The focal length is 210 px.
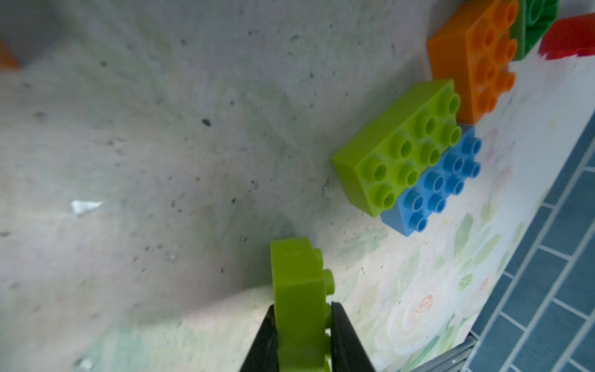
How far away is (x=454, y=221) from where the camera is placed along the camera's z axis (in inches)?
7.44

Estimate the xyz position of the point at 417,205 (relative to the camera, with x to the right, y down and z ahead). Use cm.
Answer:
(6.3, 0.7, 11.2)

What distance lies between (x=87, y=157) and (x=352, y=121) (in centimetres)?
9.9

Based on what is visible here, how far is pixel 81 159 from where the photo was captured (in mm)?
62

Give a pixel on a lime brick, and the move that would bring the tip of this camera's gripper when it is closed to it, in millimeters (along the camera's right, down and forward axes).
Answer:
(299,283), offset (-1, -20, -20)

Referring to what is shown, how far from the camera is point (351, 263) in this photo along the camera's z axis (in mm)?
138

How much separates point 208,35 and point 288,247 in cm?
7.9

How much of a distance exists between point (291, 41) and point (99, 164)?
0.074m

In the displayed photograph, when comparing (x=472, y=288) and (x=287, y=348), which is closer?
(x=287, y=348)

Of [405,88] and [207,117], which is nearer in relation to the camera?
[207,117]

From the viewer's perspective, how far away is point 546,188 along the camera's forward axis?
0.956 feet

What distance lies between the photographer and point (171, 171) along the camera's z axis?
0.073 metres

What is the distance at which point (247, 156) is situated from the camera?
0.083 m

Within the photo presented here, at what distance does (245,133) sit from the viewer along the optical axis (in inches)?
3.17

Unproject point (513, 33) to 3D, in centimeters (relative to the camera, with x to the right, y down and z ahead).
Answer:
(10.6, -7.3, 10.3)

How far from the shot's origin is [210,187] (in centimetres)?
8.1

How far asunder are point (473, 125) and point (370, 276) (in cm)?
10.9

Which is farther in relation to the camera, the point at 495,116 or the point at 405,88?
the point at 495,116
